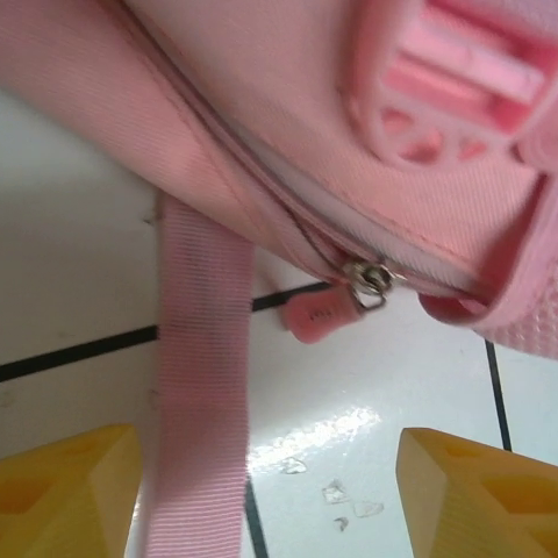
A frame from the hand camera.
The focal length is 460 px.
(1) Which side edge, right or left, could the pink plastic buckle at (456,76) reach with the shorter sideways trip?
Solution: Right.
(2) Which way should the camera turn, right or left, for the pink plastic buckle to leave the frame before whatever is at the centre of the current view does?
Solution: Left.
